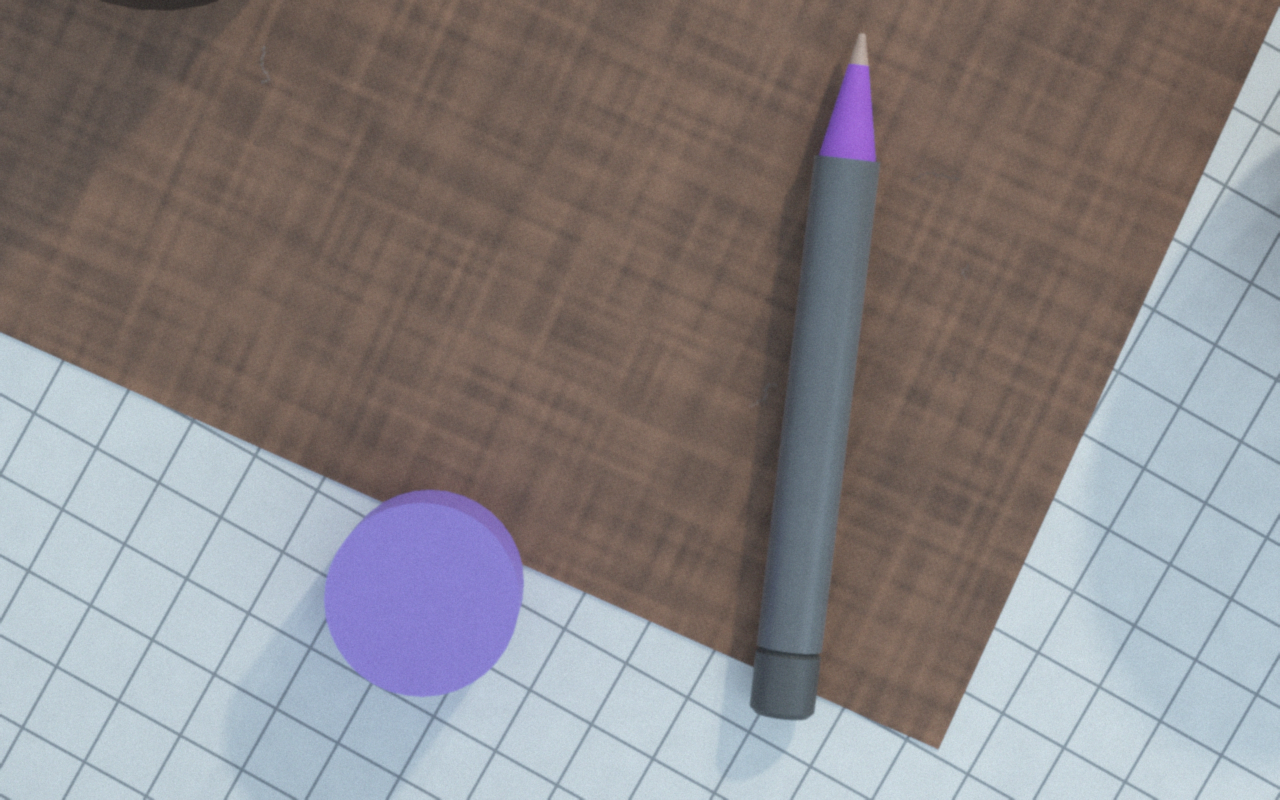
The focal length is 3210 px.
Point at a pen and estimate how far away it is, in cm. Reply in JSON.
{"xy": [818, 405], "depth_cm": 51.6}
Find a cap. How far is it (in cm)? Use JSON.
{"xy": [424, 593], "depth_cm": 50.7}
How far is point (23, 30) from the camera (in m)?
0.522
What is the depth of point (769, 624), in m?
0.520
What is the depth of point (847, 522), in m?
0.528
